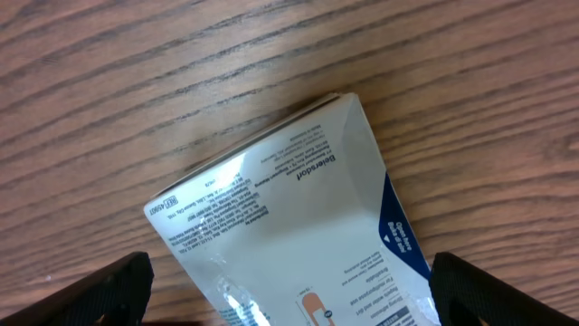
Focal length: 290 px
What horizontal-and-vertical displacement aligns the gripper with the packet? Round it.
left by 0.00 metres, then up by 0.01 metres
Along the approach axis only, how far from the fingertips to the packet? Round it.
0.01 metres
